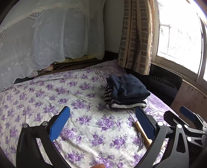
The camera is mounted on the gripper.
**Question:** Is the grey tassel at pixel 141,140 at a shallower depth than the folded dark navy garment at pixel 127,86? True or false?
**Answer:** true

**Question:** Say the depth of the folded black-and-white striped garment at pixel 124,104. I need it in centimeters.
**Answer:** 32.7 cm

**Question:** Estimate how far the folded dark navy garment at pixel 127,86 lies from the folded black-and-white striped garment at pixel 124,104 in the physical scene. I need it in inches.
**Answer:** 3.5 in

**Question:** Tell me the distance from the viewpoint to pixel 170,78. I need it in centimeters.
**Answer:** 62.3 cm

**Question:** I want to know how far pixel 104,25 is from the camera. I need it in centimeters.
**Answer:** 74.8 cm

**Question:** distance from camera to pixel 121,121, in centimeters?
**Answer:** 29.4 cm

